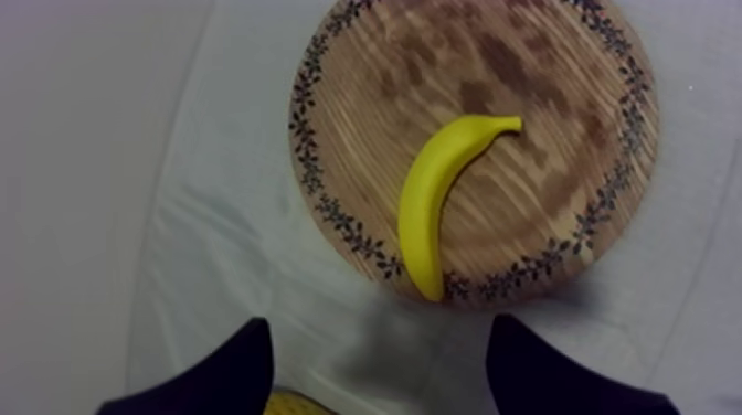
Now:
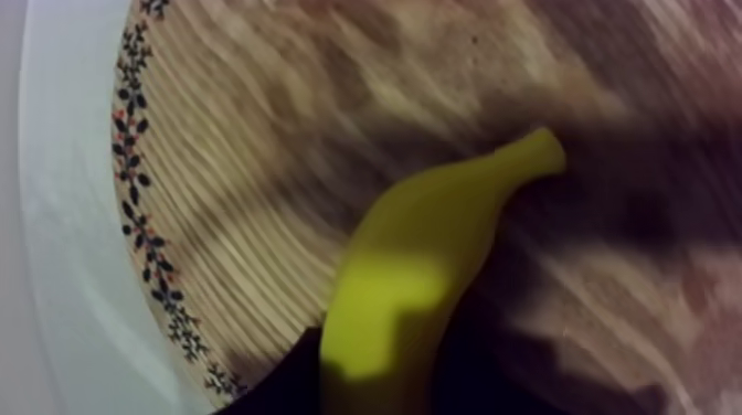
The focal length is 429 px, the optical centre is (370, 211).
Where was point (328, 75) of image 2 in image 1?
[408, 71]
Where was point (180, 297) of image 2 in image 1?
[316, 159]
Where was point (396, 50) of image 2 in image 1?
[434, 65]
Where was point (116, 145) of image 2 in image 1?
[297, 85]
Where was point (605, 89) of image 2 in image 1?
[502, 83]
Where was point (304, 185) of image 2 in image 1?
[391, 110]
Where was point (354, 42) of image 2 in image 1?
[419, 61]
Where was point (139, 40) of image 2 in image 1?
[322, 42]
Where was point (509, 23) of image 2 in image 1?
[472, 60]
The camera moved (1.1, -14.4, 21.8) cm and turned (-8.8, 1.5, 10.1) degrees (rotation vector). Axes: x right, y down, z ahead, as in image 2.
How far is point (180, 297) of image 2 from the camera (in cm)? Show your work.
In image 1: (316, 159)
Lens distortion: too large to triangulate
Depth by eye ≈ 19.1 cm
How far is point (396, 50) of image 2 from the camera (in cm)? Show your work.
In image 1: (434, 65)
Lens distortion: too large to triangulate
Depth by eye ≈ 12.8 cm
